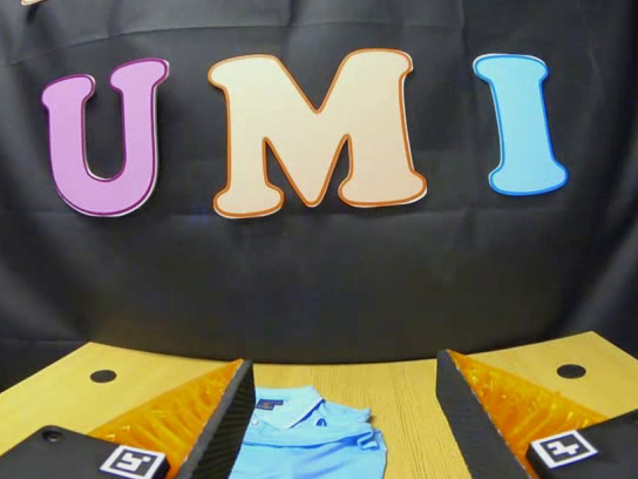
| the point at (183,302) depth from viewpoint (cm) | 65.5 |
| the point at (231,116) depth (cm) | 58.3 |
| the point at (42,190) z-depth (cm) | 56.1 |
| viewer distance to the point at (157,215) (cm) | 61.7 |
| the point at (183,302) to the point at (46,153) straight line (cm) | 41.5 |
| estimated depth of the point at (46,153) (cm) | 55.2 |
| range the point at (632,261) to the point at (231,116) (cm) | 90.4 |
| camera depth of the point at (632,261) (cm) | 62.7 |
